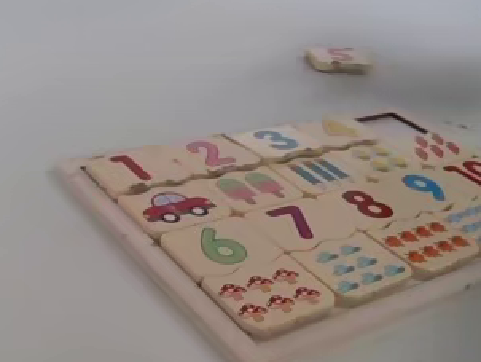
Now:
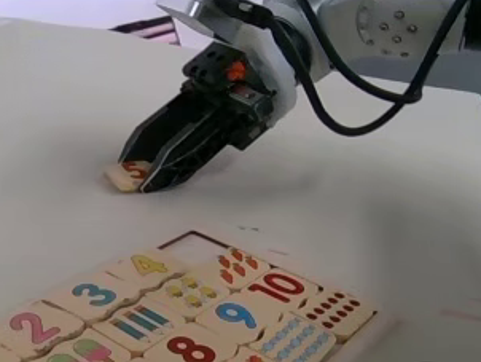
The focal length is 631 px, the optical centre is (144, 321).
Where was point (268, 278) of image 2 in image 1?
[468, 164]
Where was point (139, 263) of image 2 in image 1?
[328, 126]
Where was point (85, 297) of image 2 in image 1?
[266, 140]
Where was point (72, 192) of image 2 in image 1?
[271, 62]
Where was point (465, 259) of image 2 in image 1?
out of view
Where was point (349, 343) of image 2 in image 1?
out of view
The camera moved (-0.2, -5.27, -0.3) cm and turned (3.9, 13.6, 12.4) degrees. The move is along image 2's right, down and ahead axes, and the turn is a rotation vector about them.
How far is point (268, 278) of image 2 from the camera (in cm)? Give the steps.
Match in image 1: (468, 164)
Lens distortion: small
Without the rotation = (468, 164) rotated by (-3.9, -13.6, -12.4) degrees = (262, 175)
Disparity in y = 175 − 278 = -103 px
Pixels from centre = 175 − 321 = -146 px
Depth = (focal length × move down − pixels from centre × move ahead) / disparity = (631 × (-5.27) − (-146) × (-0.3)) / (-103) = (-3325.37 − 43.8) / (-103) = -3369.17 / (-103) = 32.7 cm
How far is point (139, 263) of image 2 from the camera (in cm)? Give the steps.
Match in image 1: (328, 126)
Lens distortion: small
Without the rotation = (328, 126) rotated by (-3.9, -13.6, -12.4) degrees = (134, 160)
Disparity in y = 160 − 263 = -103 px
Pixels from centre = 160 − 321 = -161 px
Depth = (focal length × move down − pixels from centre × move ahead) / disparity = (631 × (-5.27) − (-161) × (-0.3)) / (-103) = (-3325.37 − 48.3) / (-103) = -3373.67 / (-103) = 32.8 cm
